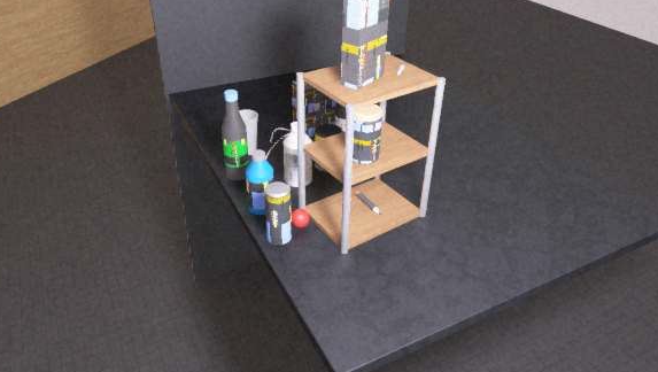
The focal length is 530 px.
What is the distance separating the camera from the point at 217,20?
169.8cm

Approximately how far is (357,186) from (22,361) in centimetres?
143.9

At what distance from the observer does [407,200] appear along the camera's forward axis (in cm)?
127.0

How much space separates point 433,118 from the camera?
3.572ft

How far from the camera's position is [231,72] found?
1.82 metres

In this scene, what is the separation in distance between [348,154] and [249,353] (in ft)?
4.01

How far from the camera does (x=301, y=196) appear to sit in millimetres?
1213

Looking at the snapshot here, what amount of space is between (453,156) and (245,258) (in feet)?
3.85

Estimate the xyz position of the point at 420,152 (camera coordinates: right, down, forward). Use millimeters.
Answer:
(199, -74, 1132)

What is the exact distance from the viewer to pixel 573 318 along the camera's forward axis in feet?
6.91

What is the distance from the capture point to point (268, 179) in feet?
3.89

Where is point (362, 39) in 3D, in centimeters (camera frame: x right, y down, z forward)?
(6.0, -26.5, 94.1)

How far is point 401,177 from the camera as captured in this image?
4.494ft

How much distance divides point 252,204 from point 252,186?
5.3 centimetres

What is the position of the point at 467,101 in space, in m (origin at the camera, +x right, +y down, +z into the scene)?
(0.469, -0.285, 1.755)

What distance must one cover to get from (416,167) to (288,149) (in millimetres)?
363

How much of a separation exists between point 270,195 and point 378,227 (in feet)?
0.87

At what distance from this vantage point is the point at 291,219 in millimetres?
1133
